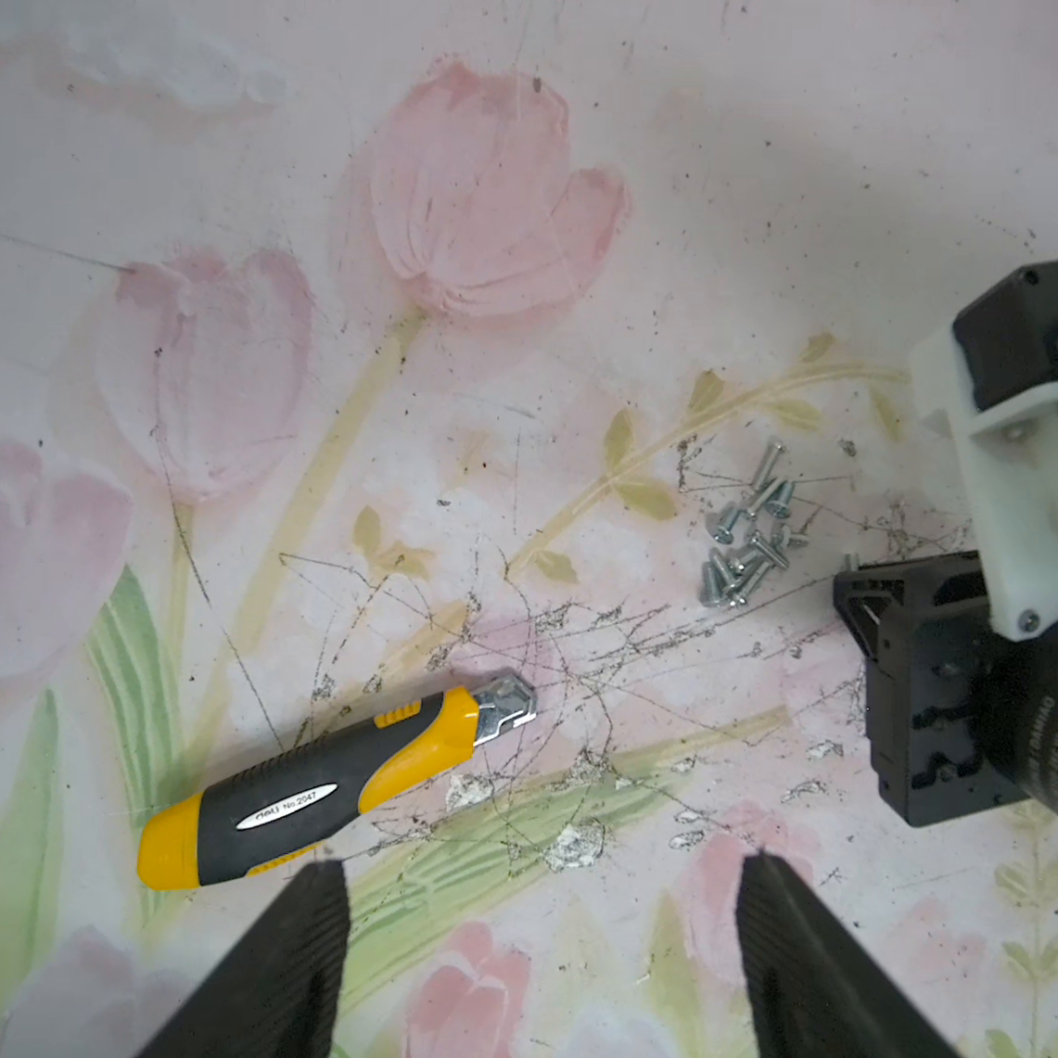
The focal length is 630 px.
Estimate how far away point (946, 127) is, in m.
0.299
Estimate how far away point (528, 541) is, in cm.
27.2
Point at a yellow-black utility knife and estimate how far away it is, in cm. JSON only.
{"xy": [254, 821], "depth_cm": 23.6}
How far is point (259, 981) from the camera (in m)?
0.070
